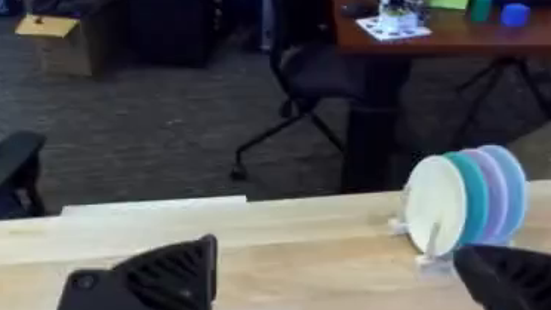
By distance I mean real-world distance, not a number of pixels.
The distance of the point at [403, 146] from the point at [234, 137] is about 0.69 m.
A straight line from the point at [357, 116] to the point at [27, 70] would be 1.88 m long.
The point at [27, 70] is at a depth of 2.74 m.
The vector from the point at [3, 3] to the point at [307, 190] has a length of 2.55 m.
In this photo, of the point at [357, 116] and the point at [234, 137], the one closer to the camera is the point at [357, 116].
Of the two, the point at [396, 76] and the point at [403, 146], the one nearest the camera is the point at [396, 76].
Along the camera's viewing axis, the point at [3, 3] is 3.39 m out.
The camera is separated from the point at [307, 190] by 2.04 m.
